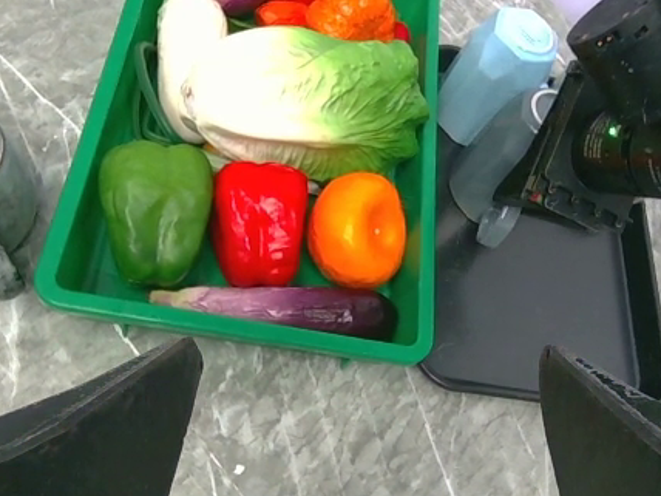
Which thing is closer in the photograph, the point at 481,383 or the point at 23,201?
the point at 23,201

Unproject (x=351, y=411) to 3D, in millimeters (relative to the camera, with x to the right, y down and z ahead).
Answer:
(15, 119, 432)

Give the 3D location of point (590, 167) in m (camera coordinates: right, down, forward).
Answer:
(0.163, -0.050, 0.367)

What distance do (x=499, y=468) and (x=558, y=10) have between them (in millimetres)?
540

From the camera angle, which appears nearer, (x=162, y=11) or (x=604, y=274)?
(x=162, y=11)

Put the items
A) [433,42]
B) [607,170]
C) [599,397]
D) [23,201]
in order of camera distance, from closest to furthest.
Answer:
[599,397]
[607,170]
[23,201]
[433,42]

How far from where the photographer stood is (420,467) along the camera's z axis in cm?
42.7

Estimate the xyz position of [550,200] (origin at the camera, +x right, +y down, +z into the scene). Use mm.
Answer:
(146, -32, 390)

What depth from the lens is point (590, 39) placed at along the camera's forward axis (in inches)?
11.02

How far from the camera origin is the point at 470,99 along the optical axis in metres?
0.524

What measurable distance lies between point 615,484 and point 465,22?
2.073 ft

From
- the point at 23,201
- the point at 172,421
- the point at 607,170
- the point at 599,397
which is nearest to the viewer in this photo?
the point at 599,397

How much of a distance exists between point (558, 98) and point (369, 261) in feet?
0.556

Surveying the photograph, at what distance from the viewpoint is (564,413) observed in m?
0.121

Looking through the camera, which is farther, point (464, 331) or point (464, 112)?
point (464, 112)

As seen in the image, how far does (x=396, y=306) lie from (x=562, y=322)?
173 millimetres

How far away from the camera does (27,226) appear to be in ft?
1.342

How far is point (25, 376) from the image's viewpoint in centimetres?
39.3

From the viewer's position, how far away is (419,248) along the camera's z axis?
1.430ft

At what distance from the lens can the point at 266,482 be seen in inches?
15.65

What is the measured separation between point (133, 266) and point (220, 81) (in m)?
0.130

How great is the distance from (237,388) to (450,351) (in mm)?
169

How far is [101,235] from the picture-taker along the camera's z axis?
1.395ft
